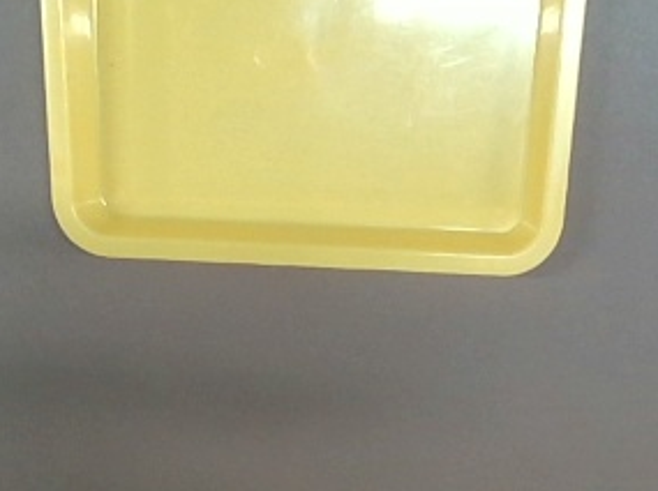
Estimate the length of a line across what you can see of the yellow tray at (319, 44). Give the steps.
True span ~ 33.1 cm
Edges: (42, 30), (580, 52)
Span in the image = sqrt((580 - 42)**2 + (52 - 30)**2) = 538 px
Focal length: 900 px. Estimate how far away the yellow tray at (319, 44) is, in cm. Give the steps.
Distance from the camera = focal length * true span / span in the image = 900 * 33.1 / 538 = 55.4 cm
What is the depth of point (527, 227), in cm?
58.7
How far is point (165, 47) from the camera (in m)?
0.578
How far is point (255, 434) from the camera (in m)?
0.651
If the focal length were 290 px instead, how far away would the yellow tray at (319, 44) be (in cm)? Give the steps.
Distance from the camera = focal length * true span / span in the image = 290 * 33.1 / 538 = 17.8 cm
